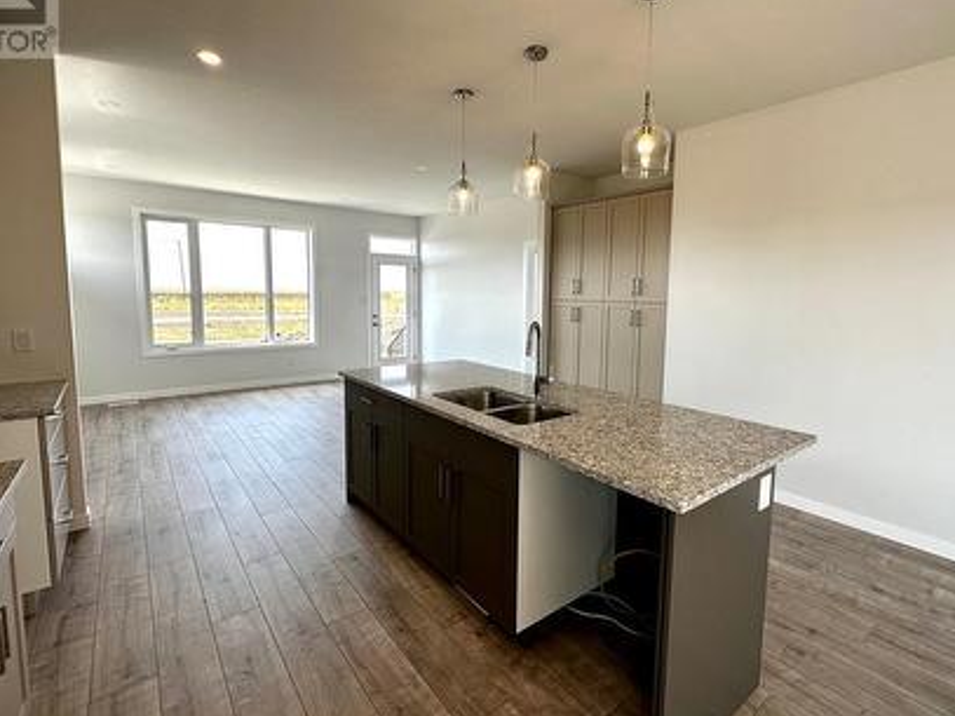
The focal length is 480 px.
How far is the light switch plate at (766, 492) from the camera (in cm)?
166.8
